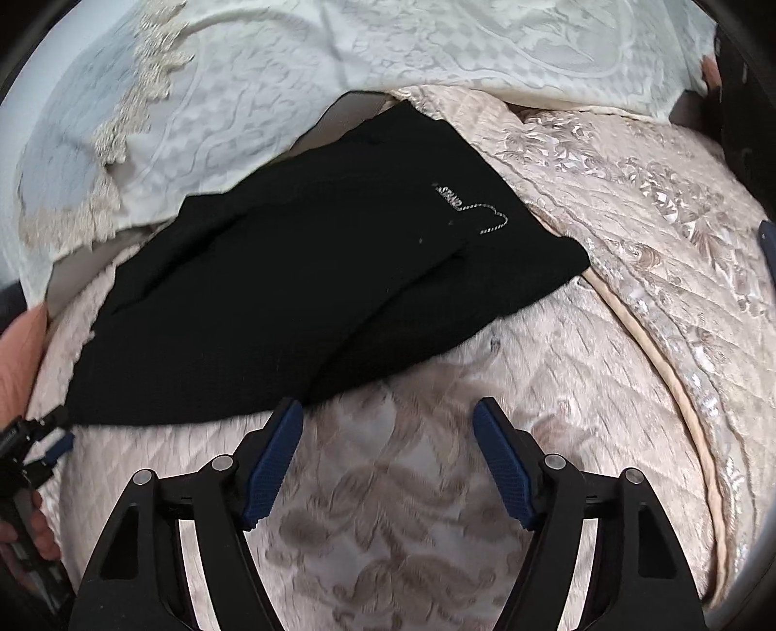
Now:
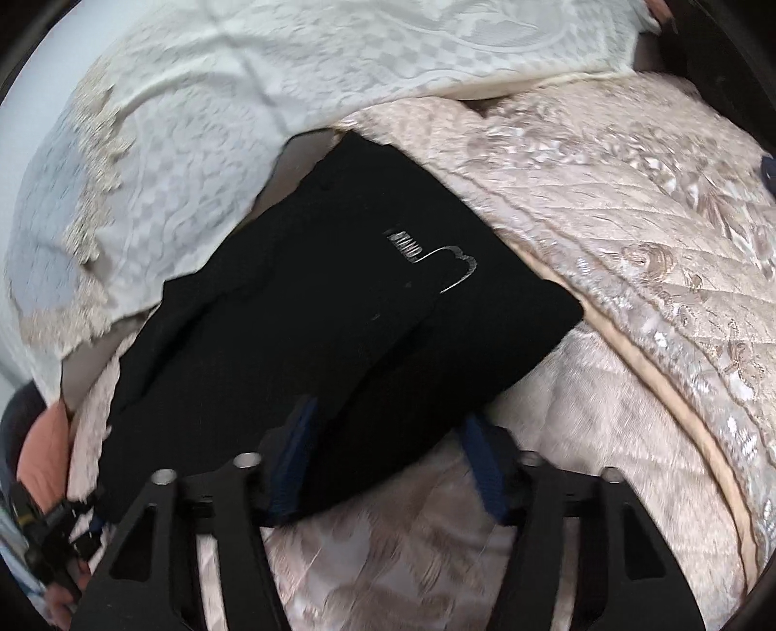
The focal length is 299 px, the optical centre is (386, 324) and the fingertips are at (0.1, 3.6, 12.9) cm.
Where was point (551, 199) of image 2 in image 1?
[571, 195]
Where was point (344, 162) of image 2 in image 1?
[395, 125]
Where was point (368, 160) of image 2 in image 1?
[419, 129]
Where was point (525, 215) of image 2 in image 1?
[549, 200]
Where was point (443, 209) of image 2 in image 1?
[483, 180]
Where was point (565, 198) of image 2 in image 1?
[583, 197]
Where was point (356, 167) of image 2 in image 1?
[406, 132]
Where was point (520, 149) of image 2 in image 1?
[552, 153]
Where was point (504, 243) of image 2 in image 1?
[531, 213]
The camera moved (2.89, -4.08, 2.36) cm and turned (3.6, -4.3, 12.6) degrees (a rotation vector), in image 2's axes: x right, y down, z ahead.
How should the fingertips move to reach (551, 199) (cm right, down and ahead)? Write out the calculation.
Match in image 1: (571, 195)
Lens distortion: too large to triangulate
Estimated depth ~ 15.6 cm
Right of the camera ~ 10.4 cm
Down from the camera ~ -7.9 cm
From the fingertips = (right, down, depth) - fingertips = (10.4, -7.9, 15.6) - (0.1, 3.6, 12.9) = (10.3, -11.5, 2.7) cm
Is that point where the fingertips would close? no
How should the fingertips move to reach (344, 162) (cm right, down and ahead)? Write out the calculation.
Match in image 1: (395, 125)
Lens distortion: noticeable, but triangulation still works here
Without the rotation = (395, 125) rotated by (-3.6, 4.3, -12.6) degrees = (377, 151)
Shift in x = 377 - 344 = 33 px
Pixels from centre = 377 - 386 = -9 px
Depth = (focal length * move right - pixels from centre * move ahead) / shift = (299 * 2.89 - (-9) * 2.36) / 33 = (864.11 - (-21.24)) / 33 = 885.35 / 33 = 26.8 cm
Right of the camera ~ -4.3 cm
Down from the camera ~ -16.3 cm
From the fingertips = (right, down, depth) - fingertips = (-4.3, -16.3, 26.8) - (0.1, 3.6, 12.9) = (-4.4, -19.9, 13.9) cm
Is that point where the fingertips would close? no
